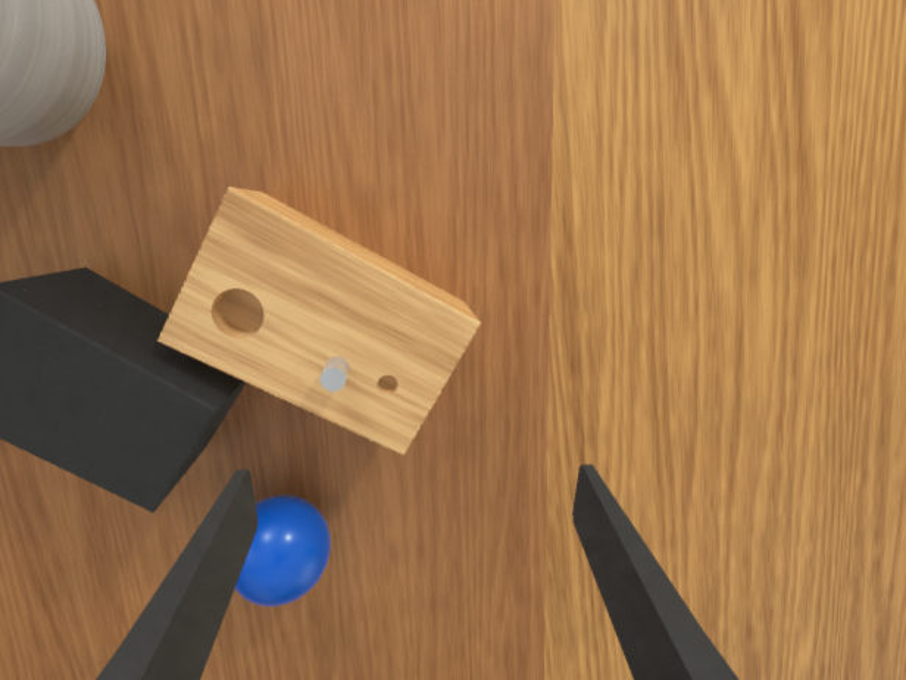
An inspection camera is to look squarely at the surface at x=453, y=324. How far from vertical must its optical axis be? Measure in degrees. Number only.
0
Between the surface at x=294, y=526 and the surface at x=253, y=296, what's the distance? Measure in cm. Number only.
8.7
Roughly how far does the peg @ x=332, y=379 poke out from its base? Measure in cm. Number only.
1.2
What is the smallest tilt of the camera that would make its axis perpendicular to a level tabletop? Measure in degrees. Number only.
16
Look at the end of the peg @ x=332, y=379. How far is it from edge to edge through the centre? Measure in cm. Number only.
0.8
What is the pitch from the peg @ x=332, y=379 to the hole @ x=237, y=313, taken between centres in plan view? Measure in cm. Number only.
3.5
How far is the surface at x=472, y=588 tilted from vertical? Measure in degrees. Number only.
90
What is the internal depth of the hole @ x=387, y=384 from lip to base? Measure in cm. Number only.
0.4
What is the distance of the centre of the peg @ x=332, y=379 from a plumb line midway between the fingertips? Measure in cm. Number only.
2.5
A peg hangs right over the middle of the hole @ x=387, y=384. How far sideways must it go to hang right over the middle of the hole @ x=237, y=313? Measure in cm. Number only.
5.2
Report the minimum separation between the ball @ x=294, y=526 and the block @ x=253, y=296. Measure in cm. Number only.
4.6
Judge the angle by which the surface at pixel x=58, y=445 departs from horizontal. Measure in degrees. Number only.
0
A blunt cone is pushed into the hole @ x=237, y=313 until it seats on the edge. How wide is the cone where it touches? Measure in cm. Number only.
1.6
